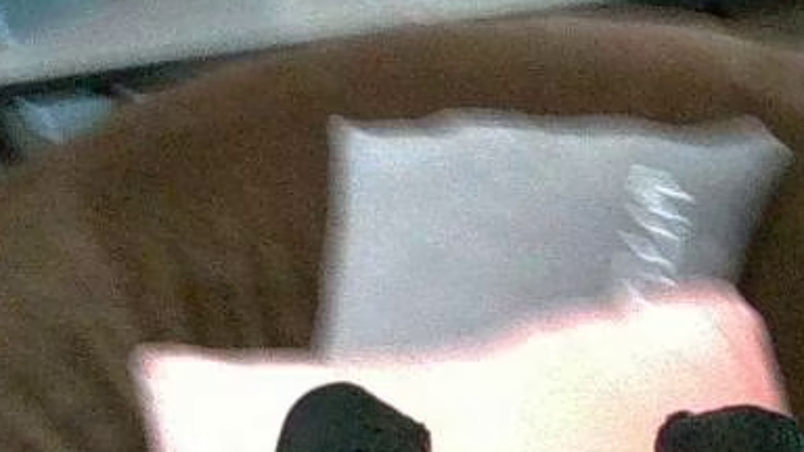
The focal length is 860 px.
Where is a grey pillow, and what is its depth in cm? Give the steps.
Position in the image: (480, 220)
Endpoints: (330, 237), (761, 213)
Size in pixels = sqrt((761 - 330)^2 + (237 - 213)^2) = 432 px
True size ≈ 25.5 cm
Depth = focal length * true size / size in pixels = 860 * 25.5 / 432 = 50.8 cm
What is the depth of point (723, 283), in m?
0.454
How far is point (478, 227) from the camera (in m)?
0.464
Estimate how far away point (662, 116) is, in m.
0.523
